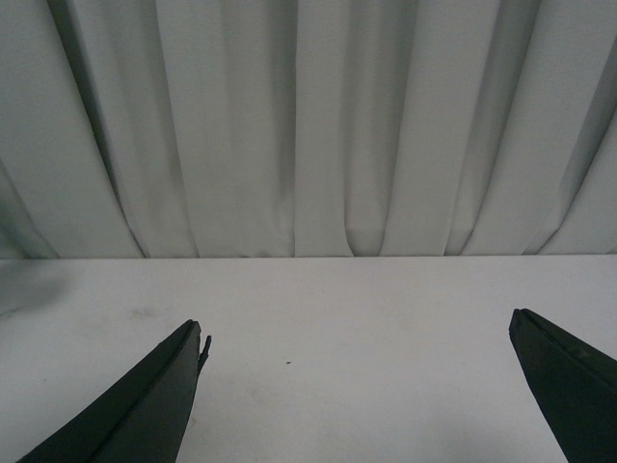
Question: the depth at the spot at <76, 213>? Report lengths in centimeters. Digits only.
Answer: 51.9

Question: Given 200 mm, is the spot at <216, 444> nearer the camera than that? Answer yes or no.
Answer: no

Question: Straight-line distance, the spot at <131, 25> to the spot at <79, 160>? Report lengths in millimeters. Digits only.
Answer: 178

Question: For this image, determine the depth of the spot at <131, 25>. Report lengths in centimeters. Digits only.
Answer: 38.9

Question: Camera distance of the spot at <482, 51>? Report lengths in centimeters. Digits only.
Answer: 38.4

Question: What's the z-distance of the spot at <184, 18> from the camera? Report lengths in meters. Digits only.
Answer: 0.370

